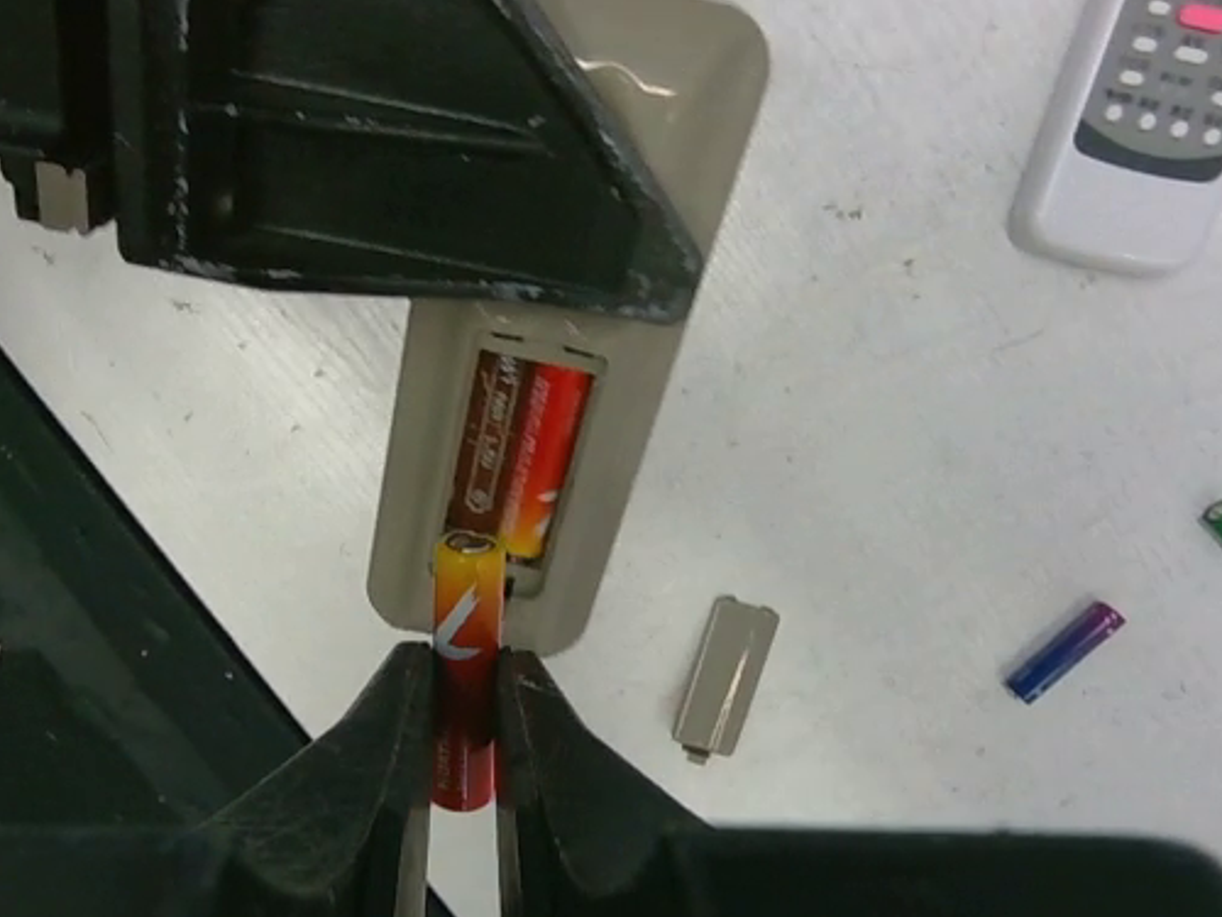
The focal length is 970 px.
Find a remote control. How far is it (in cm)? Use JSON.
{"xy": [673, 130], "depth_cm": 14.3}
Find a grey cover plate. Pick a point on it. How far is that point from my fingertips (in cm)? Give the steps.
Where the fingertips would meet: pixel (462, 661), depth ≈ 14.9 cm
Grey cover plate: pixel (727, 678), depth ≈ 34.8 cm
Ahead = object depth - fingertip depth = 34.8 - 14.9 = 19.9 cm
Right of the fingertips ≈ 9.2 cm
Down from the fingertips ≈ 3.2 cm
Total distance = √(ahead² + right² + down²) = √(19.9² + 9.2² + 3.2²) = 22.2 cm
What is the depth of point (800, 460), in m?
0.330
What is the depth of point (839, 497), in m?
0.332
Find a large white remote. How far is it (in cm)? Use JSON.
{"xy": [1162, 103], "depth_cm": 27.6}
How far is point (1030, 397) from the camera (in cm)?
31.6
